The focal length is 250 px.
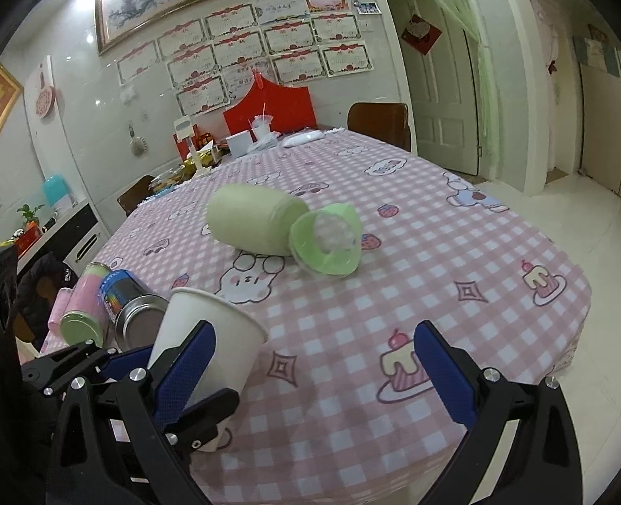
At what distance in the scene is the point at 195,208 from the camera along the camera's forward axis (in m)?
0.515

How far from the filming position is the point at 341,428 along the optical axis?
11.9 centimetres

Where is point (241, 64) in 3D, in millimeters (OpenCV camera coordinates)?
(-363, -984, 996)

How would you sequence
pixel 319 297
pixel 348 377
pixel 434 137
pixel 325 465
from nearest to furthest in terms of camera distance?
pixel 325 465
pixel 348 377
pixel 319 297
pixel 434 137

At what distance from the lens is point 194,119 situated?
1103mm

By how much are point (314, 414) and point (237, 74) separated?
1.419 metres

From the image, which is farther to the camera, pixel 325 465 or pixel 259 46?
pixel 259 46

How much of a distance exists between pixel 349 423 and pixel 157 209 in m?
0.730

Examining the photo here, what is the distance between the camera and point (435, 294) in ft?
0.588

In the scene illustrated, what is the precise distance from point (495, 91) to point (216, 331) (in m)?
2.272

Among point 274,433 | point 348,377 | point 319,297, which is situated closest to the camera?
point 274,433

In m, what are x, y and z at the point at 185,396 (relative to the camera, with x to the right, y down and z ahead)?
(-0.049, 0.056, 0.076)

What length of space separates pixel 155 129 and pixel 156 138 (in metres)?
0.051

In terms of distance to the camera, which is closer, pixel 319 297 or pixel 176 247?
pixel 319 297

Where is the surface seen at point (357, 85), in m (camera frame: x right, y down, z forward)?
(0.266, -0.949, 1.170)

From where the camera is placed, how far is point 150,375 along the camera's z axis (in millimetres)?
65

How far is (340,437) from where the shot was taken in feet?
0.374

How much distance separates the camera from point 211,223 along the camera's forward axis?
27.1 cm

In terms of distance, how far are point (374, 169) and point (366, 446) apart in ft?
1.355

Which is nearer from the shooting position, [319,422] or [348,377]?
[319,422]

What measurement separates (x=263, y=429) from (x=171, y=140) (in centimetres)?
144.7

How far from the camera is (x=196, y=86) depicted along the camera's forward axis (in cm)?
100.6

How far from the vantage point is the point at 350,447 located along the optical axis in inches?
4.22
